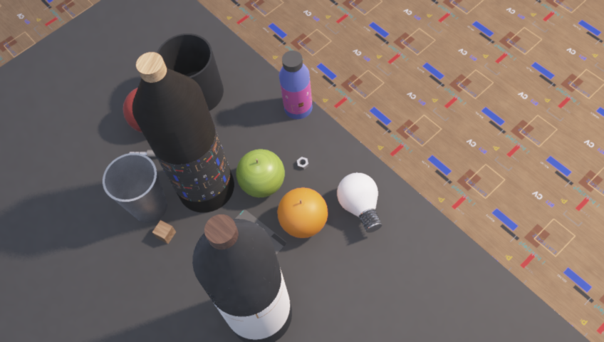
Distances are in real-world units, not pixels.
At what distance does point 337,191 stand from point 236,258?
325mm

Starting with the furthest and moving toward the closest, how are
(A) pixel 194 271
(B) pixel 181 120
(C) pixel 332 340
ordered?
(C) pixel 332 340
(B) pixel 181 120
(A) pixel 194 271

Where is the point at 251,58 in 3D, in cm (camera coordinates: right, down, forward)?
(-8.8, -19.5, 107.4)

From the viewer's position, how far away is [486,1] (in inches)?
83.48

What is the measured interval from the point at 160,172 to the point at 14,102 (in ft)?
0.999

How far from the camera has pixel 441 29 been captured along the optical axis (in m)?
2.076

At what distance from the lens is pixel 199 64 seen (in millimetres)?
1046

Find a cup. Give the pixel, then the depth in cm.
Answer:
[134,183], 93.2 cm

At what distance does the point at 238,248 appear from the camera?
0.610m

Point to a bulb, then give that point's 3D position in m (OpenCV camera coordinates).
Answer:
(360, 199), at (0.083, 0.041, 0.881)

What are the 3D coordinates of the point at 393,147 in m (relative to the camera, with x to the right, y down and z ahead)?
(0.276, -0.070, 1.880)

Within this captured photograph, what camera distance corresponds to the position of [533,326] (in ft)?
2.735

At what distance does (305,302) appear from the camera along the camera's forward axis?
2.852ft

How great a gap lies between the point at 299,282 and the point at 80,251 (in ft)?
1.087

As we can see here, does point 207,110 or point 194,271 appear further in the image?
point 207,110

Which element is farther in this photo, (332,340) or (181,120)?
(332,340)

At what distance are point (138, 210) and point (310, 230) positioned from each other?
0.247m

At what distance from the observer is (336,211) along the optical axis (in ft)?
3.051

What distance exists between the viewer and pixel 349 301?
2.842 ft
